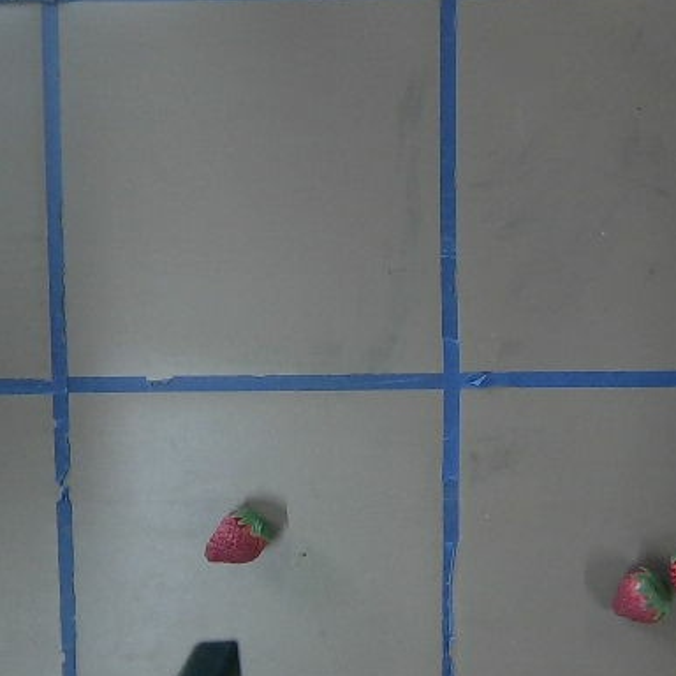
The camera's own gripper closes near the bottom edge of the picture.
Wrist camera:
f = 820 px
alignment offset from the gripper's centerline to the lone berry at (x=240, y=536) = Left: 124 mm, then down: 79 mm
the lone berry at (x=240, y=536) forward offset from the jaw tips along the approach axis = 317 mm
